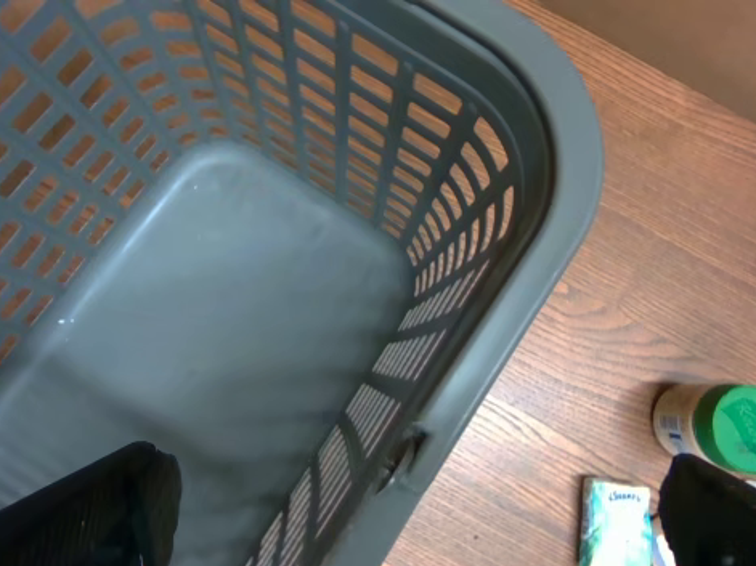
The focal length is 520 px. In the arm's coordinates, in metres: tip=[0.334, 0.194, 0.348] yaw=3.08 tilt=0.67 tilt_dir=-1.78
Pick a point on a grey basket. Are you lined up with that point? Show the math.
Grey basket: pixel (524, 209)
Going straight down, the gripper lands at: (382, 439)
Offset right in the picture ≈ 0.056 m
Offset up in the picture ≈ 0.089 m
Picture right, in the arm's axes = (cos(yaw), sin(yaw)) = (cos(3.08), sin(3.08)) = (-0.998, 0.062)
Picture up, in the arm's axes = (-sin(yaw), cos(yaw)) = (-0.062, -0.998)
Move = offset right * picture right + offset up * picture up = 0.056 * (-0.998, 0.062) + 0.089 * (-0.062, -0.998) = (-0.061, -0.085) m
Goal = tip + move = (0.334, 0.194) + (-0.061, -0.085) = (0.273, 0.109) m
Distance to move = sqrt((-0.061)^2 + (-0.085)^2) = 0.105 m
Lined up (within 0.02 m)? 0.105 >= 0.02, so no
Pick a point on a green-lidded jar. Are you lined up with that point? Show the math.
Green-lidded jar: pixel (734, 425)
Going straight down, the gripper lands at: (382, 439)
Offset right in the picture ≈ 0.272 m
Offset up in the picture ≈ -0.005 m, after correcting for the viewing angle (in raw pixels, the point is above the landing spot)
Picture right, in the arm's axes = (cos(yaw), sin(yaw)) = (cos(3.08), sin(3.08)) = (-0.998, 0.062)
Picture up, in the arm's axes = (-sin(yaw), cos(yaw)) = (-0.062, -0.998)
Move = offset right * picture right + offset up * picture up = 0.272 * (-0.998, 0.062) + (-0.005) * (-0.062, -0.998) = (-0.271, 0.022) m
Goal = tip + move = (0.334, 0.194) + (-0.271, 0.022) = (0.063, 0.216) m
Distance to move = sqrt((-0.271)^2 + 0.022^2) = 0.272 m
Lined up (within 0.02 m)? 0.272 >= 0.02, so no
